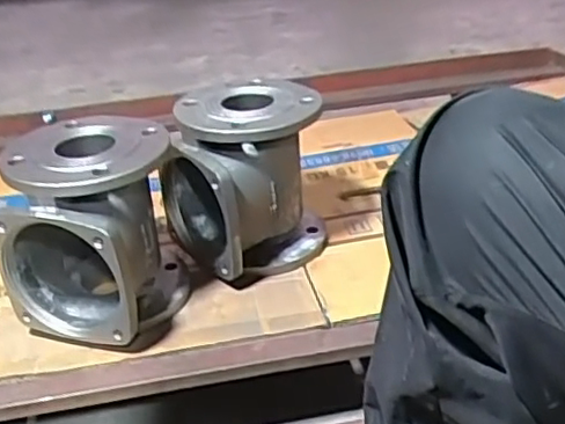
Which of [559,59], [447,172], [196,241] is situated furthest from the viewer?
[559,59]

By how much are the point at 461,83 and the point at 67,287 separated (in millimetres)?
1039

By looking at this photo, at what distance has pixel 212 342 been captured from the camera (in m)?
0.764

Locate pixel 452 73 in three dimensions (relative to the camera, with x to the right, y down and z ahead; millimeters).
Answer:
(369, -301, 1530)

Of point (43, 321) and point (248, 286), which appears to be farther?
point (248, 286)

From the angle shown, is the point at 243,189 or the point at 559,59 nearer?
the point at 243,189

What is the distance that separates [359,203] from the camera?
103.6 centimetres

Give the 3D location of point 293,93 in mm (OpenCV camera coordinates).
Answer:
(14, -148, 877)

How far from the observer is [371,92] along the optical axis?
59.39 inches

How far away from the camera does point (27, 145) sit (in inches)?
29.62

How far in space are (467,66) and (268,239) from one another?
87.2 cm

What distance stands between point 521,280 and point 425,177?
0.260 ft

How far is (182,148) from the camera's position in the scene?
2.678ft

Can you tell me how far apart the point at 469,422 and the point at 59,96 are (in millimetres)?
1785

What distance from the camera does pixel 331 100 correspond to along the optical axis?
149.2 centimetres

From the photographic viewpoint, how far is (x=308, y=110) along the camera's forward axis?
2.700ft

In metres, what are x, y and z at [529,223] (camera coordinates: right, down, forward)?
(0.127, 0.006, 0.362)

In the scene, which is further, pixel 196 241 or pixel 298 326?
pixel 196 241

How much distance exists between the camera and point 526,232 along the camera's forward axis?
364 millimetres

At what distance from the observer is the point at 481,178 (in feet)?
1.258

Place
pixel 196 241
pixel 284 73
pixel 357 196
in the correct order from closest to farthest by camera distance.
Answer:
pixel 196 241, pixel 357 196, pixel 284 73

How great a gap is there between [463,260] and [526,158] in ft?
0.212

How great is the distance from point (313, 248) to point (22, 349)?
36.9 cm
